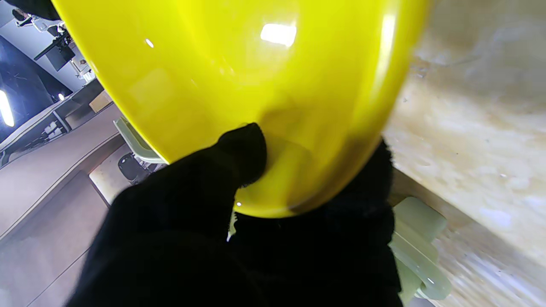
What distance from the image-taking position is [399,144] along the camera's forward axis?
205 mm

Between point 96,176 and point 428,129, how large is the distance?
914 mm

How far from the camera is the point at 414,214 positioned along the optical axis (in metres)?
0.231

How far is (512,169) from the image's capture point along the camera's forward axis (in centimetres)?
14.0

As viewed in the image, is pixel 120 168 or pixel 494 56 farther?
pixel 120 168

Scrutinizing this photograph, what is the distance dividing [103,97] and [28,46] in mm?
2418

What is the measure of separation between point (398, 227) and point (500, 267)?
0.106m

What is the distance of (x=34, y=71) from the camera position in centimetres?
242.3

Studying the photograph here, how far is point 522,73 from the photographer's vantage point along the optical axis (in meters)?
0.104

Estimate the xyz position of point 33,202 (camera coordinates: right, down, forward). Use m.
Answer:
(-0.779, 0.151, 0.789)

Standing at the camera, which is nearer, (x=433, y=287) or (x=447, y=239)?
(x=433, y=287)

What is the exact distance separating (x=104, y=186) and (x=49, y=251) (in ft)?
0.806

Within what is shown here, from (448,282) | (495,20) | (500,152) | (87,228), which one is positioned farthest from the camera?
(87,228)

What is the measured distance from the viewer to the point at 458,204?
0.198 meters

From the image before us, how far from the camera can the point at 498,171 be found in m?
0.148

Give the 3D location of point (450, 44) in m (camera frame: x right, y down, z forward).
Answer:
(0.099, -0.060, 0.119)

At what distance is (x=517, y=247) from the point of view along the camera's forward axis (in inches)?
7.09

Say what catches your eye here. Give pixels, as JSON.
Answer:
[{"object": "bowl", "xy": [239, 85]}]
